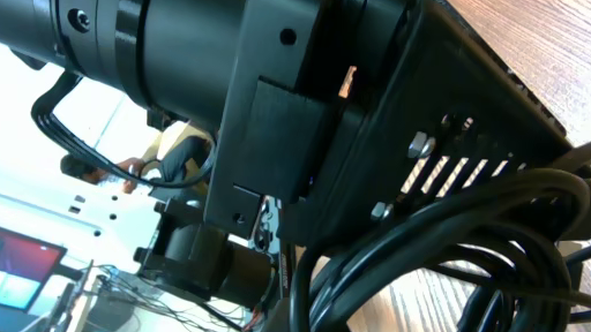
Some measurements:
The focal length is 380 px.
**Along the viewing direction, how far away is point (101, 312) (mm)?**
Around 1677 mm.

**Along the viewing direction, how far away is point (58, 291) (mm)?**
Around 1515 mm.

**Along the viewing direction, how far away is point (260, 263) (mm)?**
Around 402 mm.

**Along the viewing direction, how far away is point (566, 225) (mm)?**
Around 90 mm.

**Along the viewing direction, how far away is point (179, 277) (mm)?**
Around 328 mm.

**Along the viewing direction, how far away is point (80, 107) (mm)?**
Around 2527 mm.

